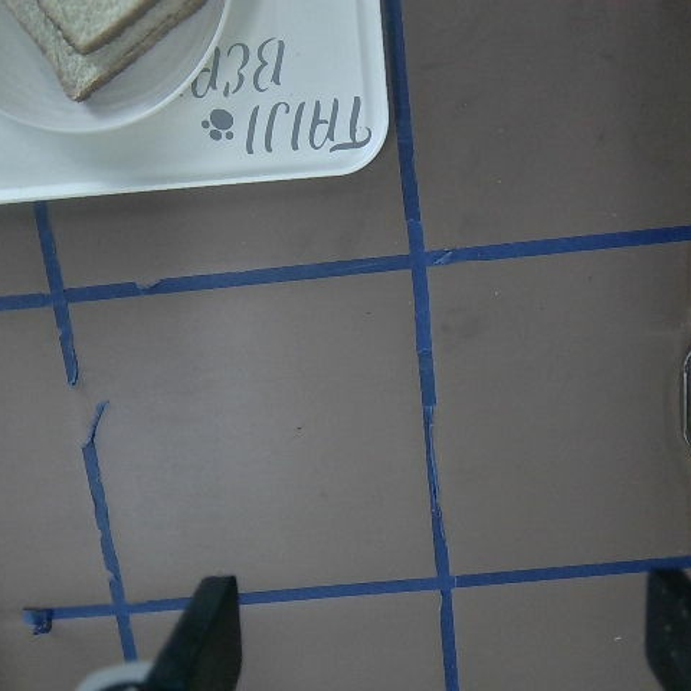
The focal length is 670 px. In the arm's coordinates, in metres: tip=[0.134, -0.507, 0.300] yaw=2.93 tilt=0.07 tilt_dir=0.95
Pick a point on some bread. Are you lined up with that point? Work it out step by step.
Bread: at (79, 72)
Where the gripper would land: (419, 362)
Offset right in the image: about -0.202 m
Offset up in the image: about 0.187 m
Image right, in the arm's axes = (cos(yaw), sin(yaw)) = (cos(2.93), sin(2.93)) = (-0.978, 0.210)
Image up, in the arm's axes = (-sin(yaw), cos(yaw)) = (-0.210, -0.978)
Move = offset right * image right + offset up * image up = -0.202 * (-0.978, 0.210) + 0.187 * (-0.210, -0.978) = (0.158, -0.225) m
New position = tip + move = (0.134, -0.507) + (0.158, -0.225) = (0.292, -0.732) m
Length of the move = sqrt(0.158^2 + (-0.225)^2) = 0.275 m
Lined up (within 0.02 m)? 0.275 >= 0.02, so no
